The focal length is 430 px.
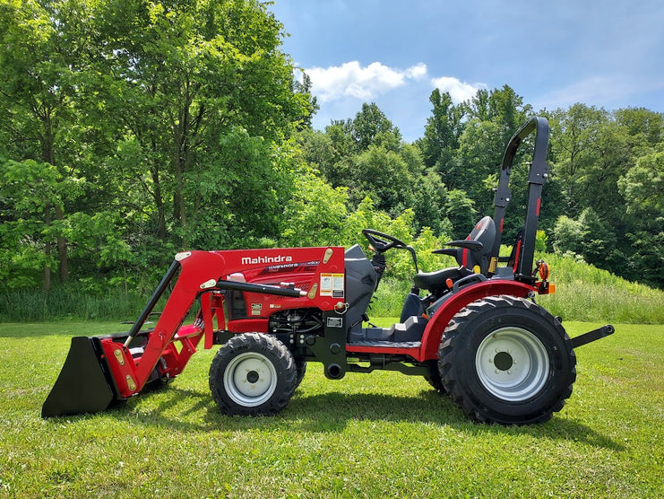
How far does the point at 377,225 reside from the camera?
15929mm

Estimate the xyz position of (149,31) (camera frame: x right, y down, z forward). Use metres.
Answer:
(-5.59, -6.64, 13.02)

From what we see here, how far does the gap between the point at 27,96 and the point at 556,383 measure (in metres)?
16.3

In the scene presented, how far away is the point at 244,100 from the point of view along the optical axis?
46.6ft

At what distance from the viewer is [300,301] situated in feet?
13.7

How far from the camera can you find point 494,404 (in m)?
3.53

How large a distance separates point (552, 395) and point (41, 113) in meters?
16.6

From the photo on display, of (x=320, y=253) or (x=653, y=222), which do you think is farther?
(x=653, y=222)

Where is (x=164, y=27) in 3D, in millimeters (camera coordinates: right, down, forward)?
(-5041, -6672, 12812)

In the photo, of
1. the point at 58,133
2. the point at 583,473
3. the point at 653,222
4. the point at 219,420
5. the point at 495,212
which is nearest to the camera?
the point at 583,473

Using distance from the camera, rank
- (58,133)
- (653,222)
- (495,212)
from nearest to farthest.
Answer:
(495,212)
(58,133)
(653,222)

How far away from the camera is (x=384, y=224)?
1611cm

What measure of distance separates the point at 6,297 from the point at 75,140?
5.47 m

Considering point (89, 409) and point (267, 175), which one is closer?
point (89, 409)

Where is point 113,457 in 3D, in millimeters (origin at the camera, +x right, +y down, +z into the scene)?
(-1463, 1387, 2842)

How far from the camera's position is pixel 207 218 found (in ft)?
46.4

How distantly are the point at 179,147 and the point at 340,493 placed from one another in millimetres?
13744

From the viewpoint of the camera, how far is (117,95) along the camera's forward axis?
12.5m

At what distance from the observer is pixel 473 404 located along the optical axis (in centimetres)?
356

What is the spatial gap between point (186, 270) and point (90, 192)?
44.4 ft

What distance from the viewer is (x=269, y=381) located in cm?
388

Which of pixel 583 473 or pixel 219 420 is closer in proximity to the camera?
pixel 583 473

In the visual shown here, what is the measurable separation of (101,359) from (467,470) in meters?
3.23
